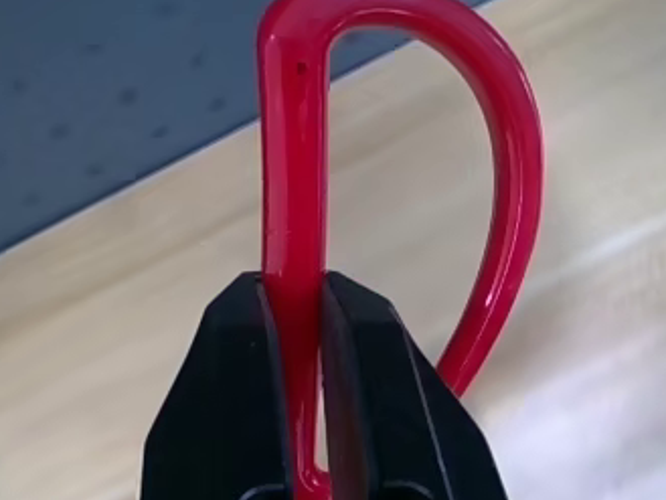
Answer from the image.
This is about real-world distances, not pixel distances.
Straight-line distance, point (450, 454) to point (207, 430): 28mm.
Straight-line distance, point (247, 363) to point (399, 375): 20mm.
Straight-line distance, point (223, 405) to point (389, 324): 30mm.
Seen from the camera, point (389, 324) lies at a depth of 116mm.
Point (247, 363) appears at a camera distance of 104mm.
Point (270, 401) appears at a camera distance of 97mm.
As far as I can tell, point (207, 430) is 92mm from the camera.
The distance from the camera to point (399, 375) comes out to 105mm.
